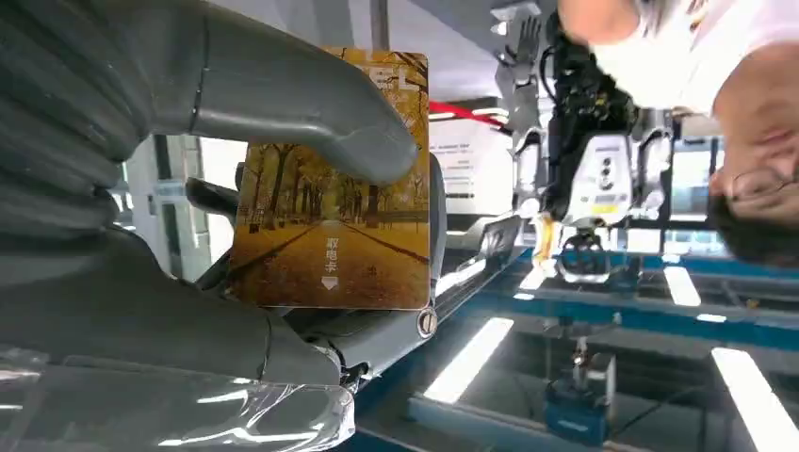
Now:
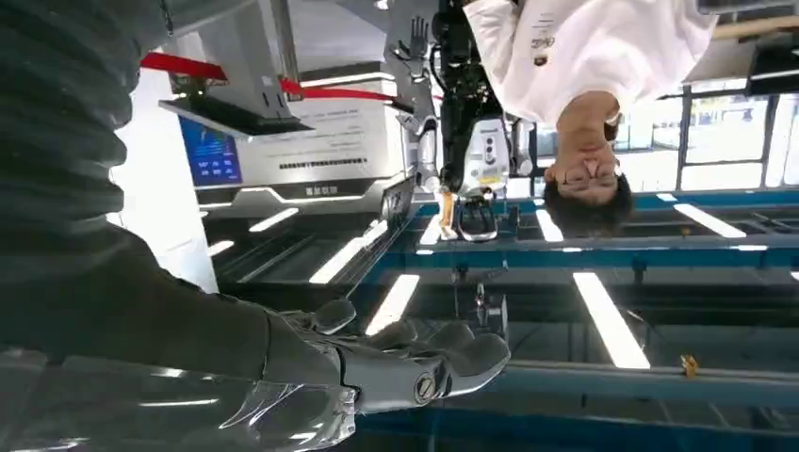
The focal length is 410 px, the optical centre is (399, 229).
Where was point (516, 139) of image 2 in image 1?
[644, 164]
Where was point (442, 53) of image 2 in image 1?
[555, 58]
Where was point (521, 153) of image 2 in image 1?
[650, 182]
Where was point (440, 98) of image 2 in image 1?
[549, 111]
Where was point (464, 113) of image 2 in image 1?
[576, 128]
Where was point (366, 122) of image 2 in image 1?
[476, 158]
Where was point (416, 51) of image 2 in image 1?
[525, 55]
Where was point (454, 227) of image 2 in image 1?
[553, 263]
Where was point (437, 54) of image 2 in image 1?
[549, 58]
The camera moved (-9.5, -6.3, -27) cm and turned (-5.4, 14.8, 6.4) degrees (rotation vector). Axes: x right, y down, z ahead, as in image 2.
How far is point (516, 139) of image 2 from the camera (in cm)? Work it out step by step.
Same point in image 1: (644, 164)
Lens distortion: small
With the camera's turn undone = (644, 164) rotated by (5.4, -14.8, -6.4) degrees = (511, 113)
Disparity in y = 113 - 139 = -26 px
Pixels from centre = 113 - 229 = -116 px
Depth = (focal length × move down - pixels from centre × move ahead) / disparity = (410 × (-6.3) - (-116) × (-27)) / (-26) = (-2583 - 3132) / (-26) = -5715 / (-26) = 219.8 cm
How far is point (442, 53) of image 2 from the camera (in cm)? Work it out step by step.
Same point in image 1: (555, 58)
Lens distortion: small
With the camera's turn undone = (555, 58) rotated by (5.4, -14.8, -6.4) degrees = (425, 11)
Disparity in y = 11 - 53 = -42 px
Pixels from centre = 11 - 229 = -218 px
Depth = (focal length × move down - pixels from centre × move ahead) / disparity = (410 × (-6.3) - (-218) × (-27)) / (-42) = (-2583 - 5886) / (-42) = -8469 / (-42) = 201.6 cm
